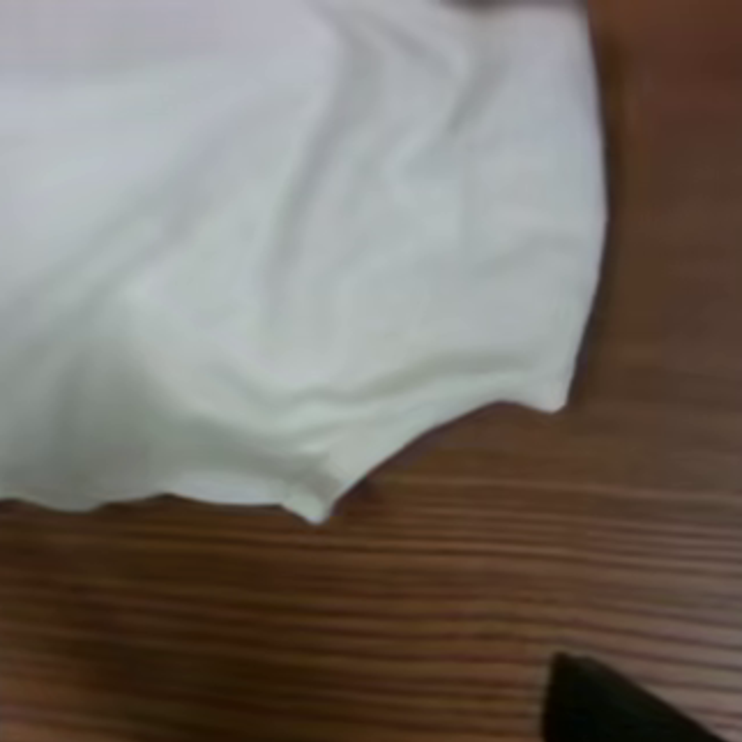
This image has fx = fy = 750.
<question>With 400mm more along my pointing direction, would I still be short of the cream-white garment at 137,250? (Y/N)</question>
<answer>N.</answer>
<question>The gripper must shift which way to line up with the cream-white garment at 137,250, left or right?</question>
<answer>Left.</answer>
